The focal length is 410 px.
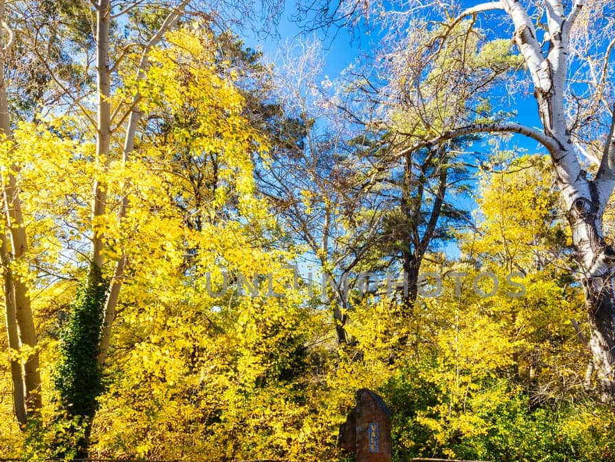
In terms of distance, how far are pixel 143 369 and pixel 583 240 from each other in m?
8.61

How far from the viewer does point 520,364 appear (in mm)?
9107

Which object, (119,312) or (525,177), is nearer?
(119,312)

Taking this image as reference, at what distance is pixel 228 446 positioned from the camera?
856cm

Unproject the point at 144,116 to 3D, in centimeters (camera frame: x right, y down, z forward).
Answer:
(-396, -274, 1148)

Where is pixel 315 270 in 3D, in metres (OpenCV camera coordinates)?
(0.35, 1.26, 12.17)

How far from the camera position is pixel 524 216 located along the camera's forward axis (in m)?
11.8

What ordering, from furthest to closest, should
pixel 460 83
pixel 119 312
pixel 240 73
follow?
pixel 240 73
pixel 119 312
pixel 460 83

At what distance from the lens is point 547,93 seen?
709 centimetres

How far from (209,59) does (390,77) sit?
14.7 ft

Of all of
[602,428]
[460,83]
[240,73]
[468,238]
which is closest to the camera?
[602,428]

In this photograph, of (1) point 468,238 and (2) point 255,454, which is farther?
(1) point 468,238

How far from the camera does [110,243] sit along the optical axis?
30.4 ft

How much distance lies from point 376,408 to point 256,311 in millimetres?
5719

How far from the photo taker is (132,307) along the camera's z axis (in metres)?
9.09

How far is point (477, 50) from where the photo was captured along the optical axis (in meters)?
9.04

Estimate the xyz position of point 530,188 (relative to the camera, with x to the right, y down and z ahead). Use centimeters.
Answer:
(722, -132, 1248)

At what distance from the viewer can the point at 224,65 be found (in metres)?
10.8

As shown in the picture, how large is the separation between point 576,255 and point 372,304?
6295 millimetres

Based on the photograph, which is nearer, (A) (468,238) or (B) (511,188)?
(B) (511,188)

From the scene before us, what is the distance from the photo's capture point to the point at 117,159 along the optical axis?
34.7ft

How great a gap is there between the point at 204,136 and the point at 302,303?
472cm

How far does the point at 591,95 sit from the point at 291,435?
960 centimetres
